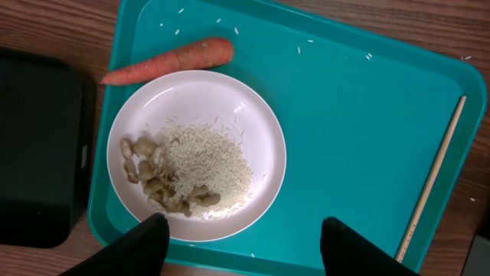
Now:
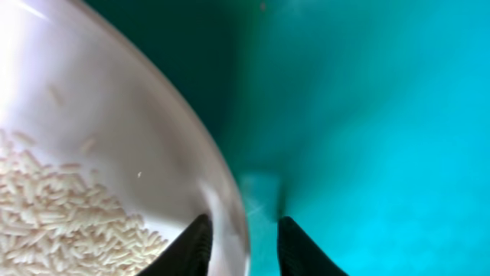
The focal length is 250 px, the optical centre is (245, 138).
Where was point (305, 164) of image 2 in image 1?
[303, 148]
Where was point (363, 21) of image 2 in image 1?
[319, 110]
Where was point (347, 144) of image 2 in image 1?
[316, 143]
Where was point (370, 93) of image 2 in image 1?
[322, 128]
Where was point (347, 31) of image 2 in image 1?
[315, 111]
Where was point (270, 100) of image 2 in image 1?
[295, 127]
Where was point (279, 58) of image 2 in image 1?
[298, 116]
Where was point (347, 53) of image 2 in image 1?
[316, 117]
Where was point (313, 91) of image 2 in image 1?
[306, 126]
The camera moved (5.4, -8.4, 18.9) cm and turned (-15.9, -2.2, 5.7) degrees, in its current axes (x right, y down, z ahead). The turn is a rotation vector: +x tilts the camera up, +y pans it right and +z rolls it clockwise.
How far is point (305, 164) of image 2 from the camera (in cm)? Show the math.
Match in image 1: (303, 148)
Lens distortion: small
Without the rotation = (303, 148) rotated by (15.9, 2.2, -5.7) degrees = (312, 71)
Shift in y = 71 - 164 = -93 px
Pixels from centre = 71 - 138 = -67 px
Depth = (focal length * move down - pixels from centre * move ahead) / shift = (250 * (-8.4) - (-67) * 18.9) / (-93) = (-2100 - (-1266.3)) / (-93) = -833.7 / (-93) = 9.0 cm
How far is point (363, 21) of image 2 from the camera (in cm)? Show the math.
Match in image 1: (319, 110)
Lens distortion: small
Without the rotation = (319, 110) rotated by (15.9, 2.2, -5.7) degrees = (329, 26)
Shift in x = 329 - 363 = -34 px
Pixels from centre = 329 - 245 = 84 px
Depth = (focal length * move right - pixels from centre * move ahead) / shift = (250 * 5.4 - 84 * 18.9) / (-34) = (1350 - 1587.6) / (-34) = -237.6 / (-34) = 7.0 cm
